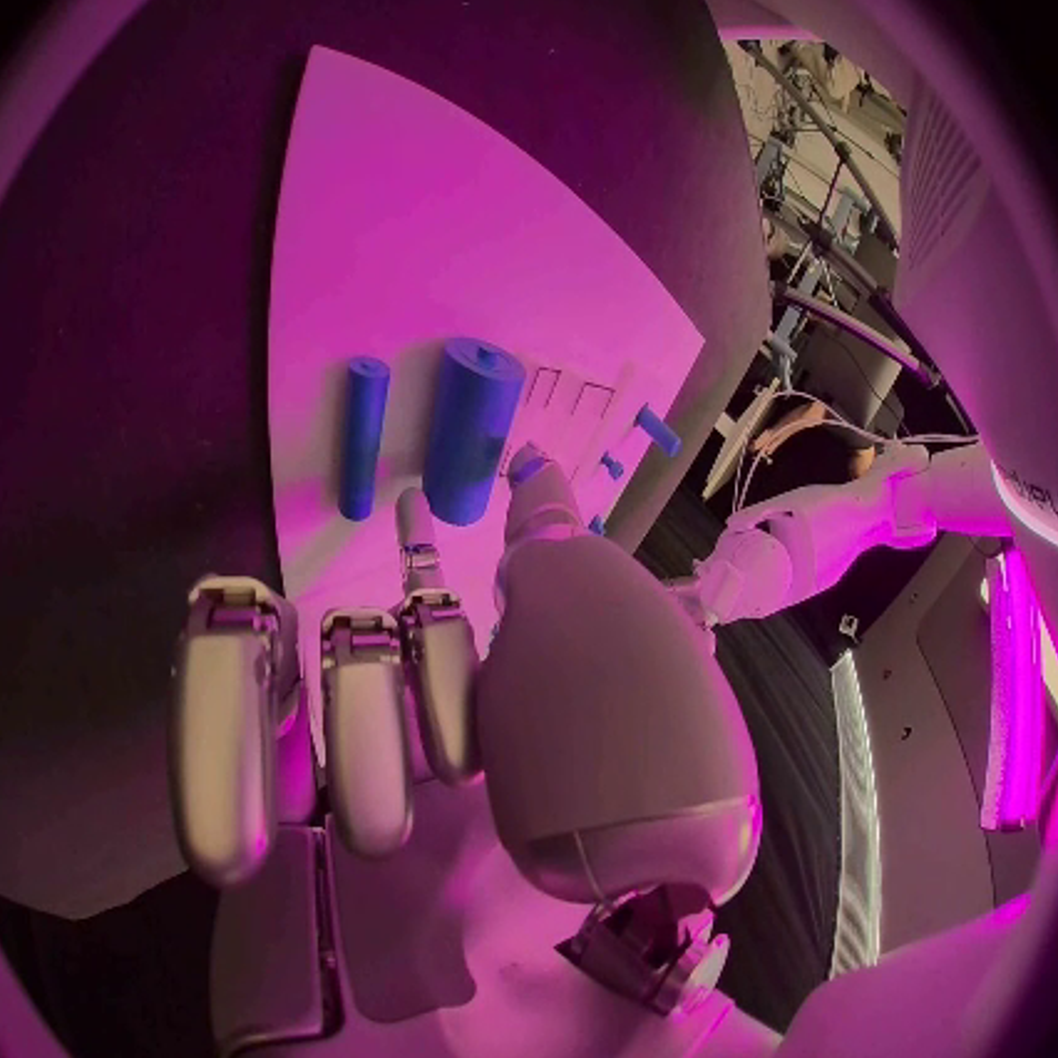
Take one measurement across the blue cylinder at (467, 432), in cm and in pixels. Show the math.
Actual size ≈ 2.9 cm
Edge pixels: (430, 426), (504, 438)
Apparent size = √((504 − 430)² + (438 − 426)²) = 75 px
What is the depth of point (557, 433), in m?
0.186
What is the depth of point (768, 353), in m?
1.049
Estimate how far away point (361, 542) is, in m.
0.157
